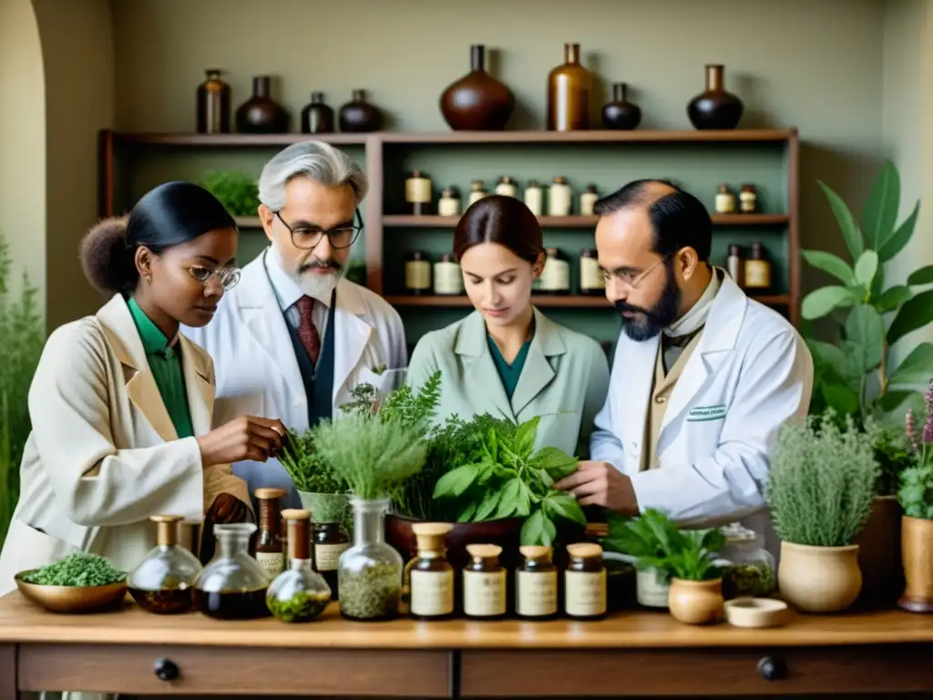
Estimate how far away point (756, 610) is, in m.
1.938
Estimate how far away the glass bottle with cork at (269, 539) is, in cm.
208.4
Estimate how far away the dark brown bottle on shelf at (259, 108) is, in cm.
558.6
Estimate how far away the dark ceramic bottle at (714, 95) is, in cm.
544.5
